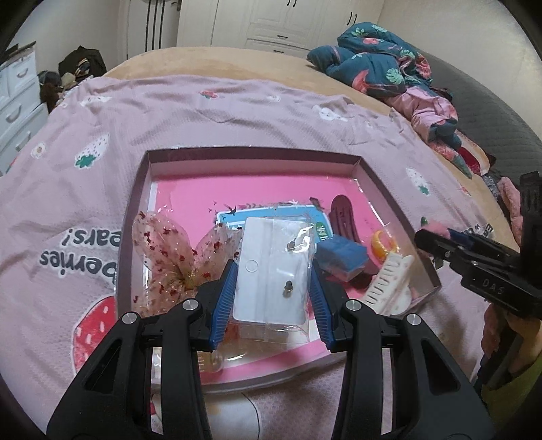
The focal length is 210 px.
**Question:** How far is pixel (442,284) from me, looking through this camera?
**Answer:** 21.3 cm

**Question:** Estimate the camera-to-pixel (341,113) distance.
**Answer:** 47.2 cm

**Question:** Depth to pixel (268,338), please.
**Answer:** 12.9 cm

